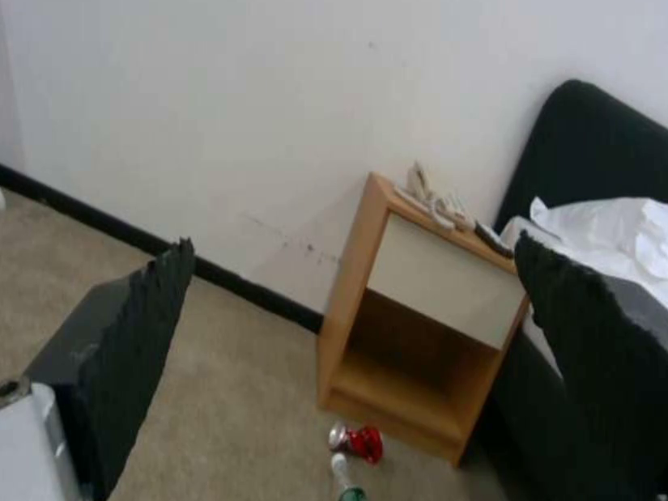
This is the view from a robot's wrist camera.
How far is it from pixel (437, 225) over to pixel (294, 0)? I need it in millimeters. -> 608 millimetres
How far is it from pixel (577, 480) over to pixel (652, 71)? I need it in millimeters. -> 892 millimetres
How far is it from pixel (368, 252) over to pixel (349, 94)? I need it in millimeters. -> 390 millimetres
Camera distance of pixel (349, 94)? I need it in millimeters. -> 1131 millimetres
